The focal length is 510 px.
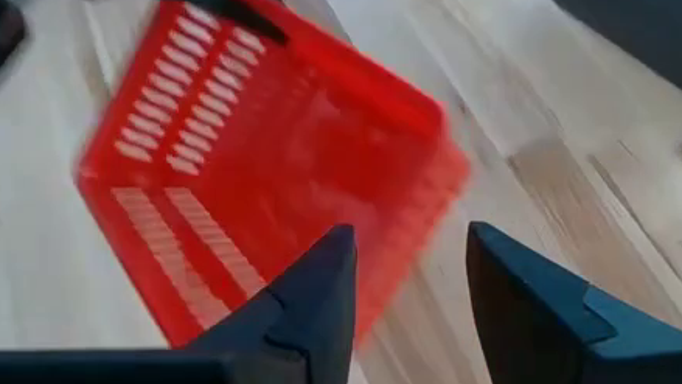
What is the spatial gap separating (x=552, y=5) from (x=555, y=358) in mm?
344

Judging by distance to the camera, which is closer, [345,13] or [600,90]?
[600,90]

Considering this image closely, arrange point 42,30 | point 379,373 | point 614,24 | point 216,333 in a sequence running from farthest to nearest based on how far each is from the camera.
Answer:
point 42,30 > point 614,24 > point 379,373 > point 216,333

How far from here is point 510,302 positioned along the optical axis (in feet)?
0.265

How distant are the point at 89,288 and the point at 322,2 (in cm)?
25.4

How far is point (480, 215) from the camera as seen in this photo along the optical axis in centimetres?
30.2

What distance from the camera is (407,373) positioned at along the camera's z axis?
27.8cm

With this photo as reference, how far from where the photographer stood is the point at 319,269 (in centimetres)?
8.2

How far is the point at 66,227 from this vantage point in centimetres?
34.2

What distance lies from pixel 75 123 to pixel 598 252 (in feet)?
1.184

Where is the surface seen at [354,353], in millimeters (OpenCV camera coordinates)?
(8, 89, 285)

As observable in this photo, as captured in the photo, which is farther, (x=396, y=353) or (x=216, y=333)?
(x=396, y=353)

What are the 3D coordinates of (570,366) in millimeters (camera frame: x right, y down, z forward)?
(29, 22, 63)

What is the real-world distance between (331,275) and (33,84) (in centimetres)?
40.3

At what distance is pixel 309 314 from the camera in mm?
68

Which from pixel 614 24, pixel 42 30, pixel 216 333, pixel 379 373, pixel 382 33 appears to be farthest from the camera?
pixel 42 30

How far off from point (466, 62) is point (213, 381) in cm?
33.6

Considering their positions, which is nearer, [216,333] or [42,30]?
[216,333]

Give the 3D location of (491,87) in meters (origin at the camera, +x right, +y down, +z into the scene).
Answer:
(0.101, -0.070, 0.332)

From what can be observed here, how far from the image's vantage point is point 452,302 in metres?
0.287

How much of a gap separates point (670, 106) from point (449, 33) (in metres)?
0.151

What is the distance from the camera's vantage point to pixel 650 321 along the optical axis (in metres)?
0.065

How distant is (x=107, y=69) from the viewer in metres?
0.388
